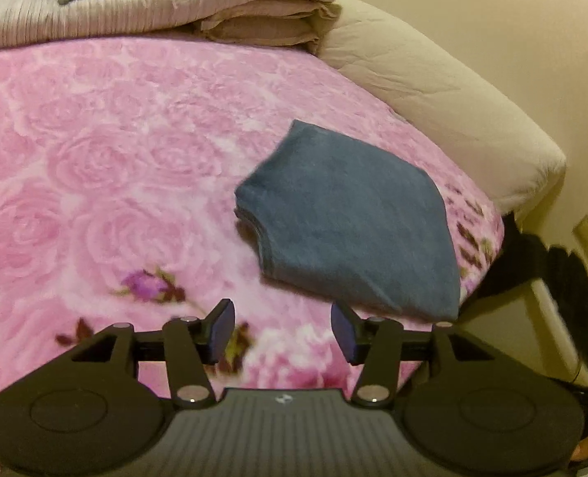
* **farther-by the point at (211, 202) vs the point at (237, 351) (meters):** 0.097
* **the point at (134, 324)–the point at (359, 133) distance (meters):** 0.565
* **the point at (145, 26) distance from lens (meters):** 0.545
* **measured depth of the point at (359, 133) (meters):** 0.611
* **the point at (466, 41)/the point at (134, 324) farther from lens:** point at (466, 41)
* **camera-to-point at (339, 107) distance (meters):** 0.674
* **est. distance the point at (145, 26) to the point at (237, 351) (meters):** 0.754
